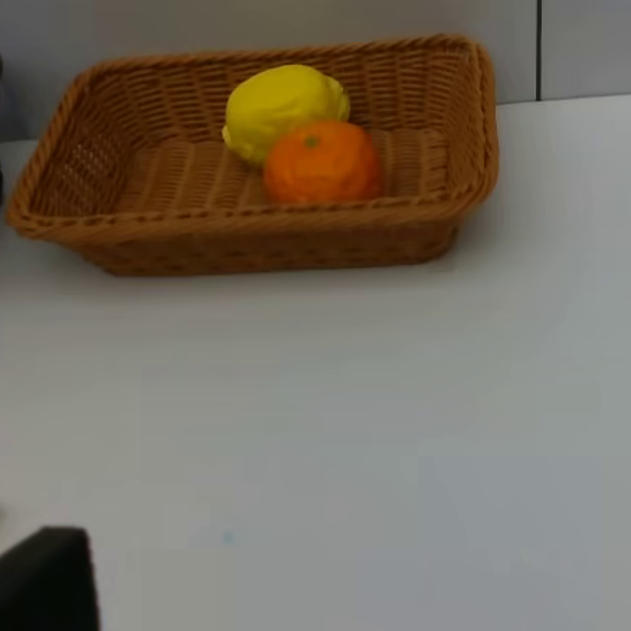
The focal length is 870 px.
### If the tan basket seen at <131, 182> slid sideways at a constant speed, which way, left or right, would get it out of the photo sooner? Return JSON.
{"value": "left"}

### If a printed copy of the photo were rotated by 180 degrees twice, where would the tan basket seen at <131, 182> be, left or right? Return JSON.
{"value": "left"}

